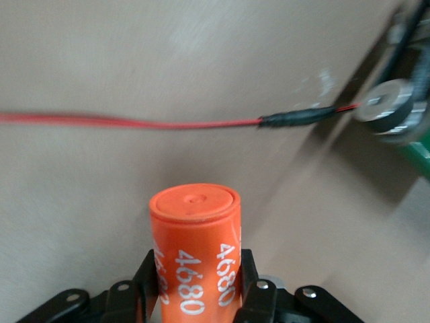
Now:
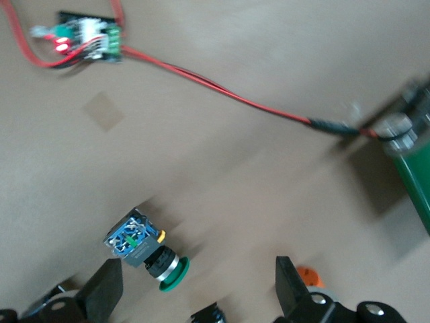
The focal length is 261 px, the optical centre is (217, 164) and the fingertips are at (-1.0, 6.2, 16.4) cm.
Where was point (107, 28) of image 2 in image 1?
out of view
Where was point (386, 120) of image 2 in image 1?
[373, 92]
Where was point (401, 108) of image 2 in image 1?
[392, 53]
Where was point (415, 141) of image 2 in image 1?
[424, 112]
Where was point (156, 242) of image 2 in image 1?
out of view
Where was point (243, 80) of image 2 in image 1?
[145, 97]
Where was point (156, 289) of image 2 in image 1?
out of view
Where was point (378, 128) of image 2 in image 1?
[363, 107]
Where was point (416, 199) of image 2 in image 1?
out of view
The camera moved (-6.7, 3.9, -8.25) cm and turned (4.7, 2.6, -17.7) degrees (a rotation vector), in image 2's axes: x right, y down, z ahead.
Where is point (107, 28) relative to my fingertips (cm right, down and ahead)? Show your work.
Same point in image 1: out of view, so can't triangulate
Estimated depth ≈ 21.7 cm
Right of the camera = (x - centre x) × depth / focal length = (107 - 217) × 21.7 / 261 = -9.1 cm
Down from the camera = (y - centre y) × depth / focal length = (28 - 164) × 21.7 / 261 = -11.3 cm
Offset = (right, down, depth) - fingertips = (-9.1, -11.3, 21.7) - (-1.0, 6.2, 16.4) = (-8.1, -17.5, 5.3) cm
Would closing now pinch that exact spot? no
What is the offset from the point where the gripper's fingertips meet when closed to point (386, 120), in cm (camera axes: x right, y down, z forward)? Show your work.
Same point in image 1: (373, 92)
Lens distortion: small
Corrected for the turn = (373, 92) rotated by (-4.7, -2.6, 17.7) degrees = (366, 163)
Shift in y = 163 - 120 = 43 px
Pixels from centre = 163 - 164 = -1 px
Depth = (focal length × move down - pixels from centre × move ahead) / shift = (261 × 3.9 - (-1) × (-8.25)) / 43 = (1017.9 - 8.25) / 43 = 1009.65 / 43 = 23.5 cm
Right of the camera ≈ 15.4 cm
Down from the camera ≈ -4.0 cm
Offset = (right, down, depth) - fingertips = (15.4, -4.0, 23.5) - (-1.0, 6.2, 16.4) = (16.4, -10.2, 7.1) cm
Would closing now pinch that exact spot? no
